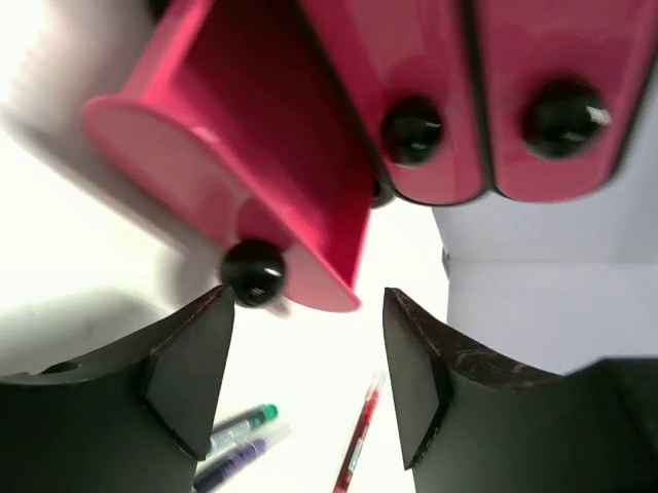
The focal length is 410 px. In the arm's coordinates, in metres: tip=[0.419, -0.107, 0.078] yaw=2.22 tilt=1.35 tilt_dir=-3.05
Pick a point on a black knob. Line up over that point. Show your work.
Black knob: pixel (252, 267)
Where the gripper would land: (172, 293)
Error right in the picture ≈ 0.004 m
Error up in the picture ≈ 0.011 m
Picture right, in the arm's axes = (cos(yaw), sin(yaw)) = (cos(2.22), sin(2.22)) = (-0.605, 0.797)
Picture up, in the arm's axes = (-sin(yaw), cos(yaw)) = (-0.797, -0.605)
Move = error right × picture right + error up × picture up = 0.004 × (-0.605, 0.797) + 0.011 × (-0.797, -0.605) = (-0.011, -0.003) m
New position = tip + move = (0.419, -0.107) + (-0.011, -0.003) = (0.408, -0.110) m
Distance to move = √((-0.011)² + (-0.003)²) = 0.011 m
Lined up to begin with (within 0.02 m)? 0.011 < 0.02, so yes
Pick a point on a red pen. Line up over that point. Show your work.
Red pen: pixel (351, 461)
Where the gripper would land: (172, 293)
Error right in the picture ≈ 0.208 m
Error up in the picture ≈ -0.148 m
Picture right, in the arm's axes = (cos(yaw), sin(yaw)) = (cos(2.22), sin(2.22)) = (-0.605, 0.797)
Picture up, in the arm's axes = (-sin(yaw), cos(yaw)) = (-0.797, -0.605)
Move = error right × picture right + error up × picture up = 0.208 × (-0.605, 0.797) + (-0.148) × (-0.797, -0.605) = (-0.008, 0.255) m
New position = tip + move = (0.419, -0.107) + (-0.008, 0.255) = (0.411, 0.148) m
Distance to move = √((-0.008)² + 0.255²) = 0.255 m
Lined up to begin with (within 0.02 m)? 0.255 ≥ 0.02, so no
